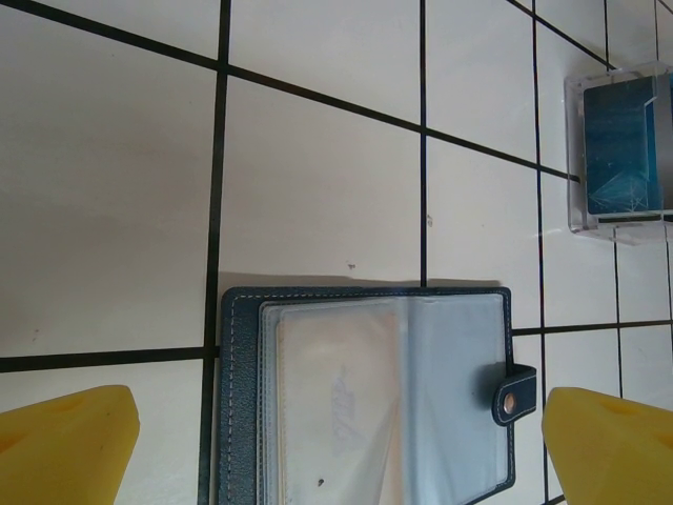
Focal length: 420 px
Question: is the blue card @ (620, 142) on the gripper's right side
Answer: yep

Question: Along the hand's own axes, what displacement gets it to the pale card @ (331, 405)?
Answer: left 0.3 centimetres, down 4.5 centimetres and forward 4.3 centimetres

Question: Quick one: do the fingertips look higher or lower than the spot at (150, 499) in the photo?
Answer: higher

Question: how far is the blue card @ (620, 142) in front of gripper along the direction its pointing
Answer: 20.1 centimetres

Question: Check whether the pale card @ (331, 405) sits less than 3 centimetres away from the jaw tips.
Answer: nope

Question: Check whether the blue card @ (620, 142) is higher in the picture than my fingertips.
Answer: yep

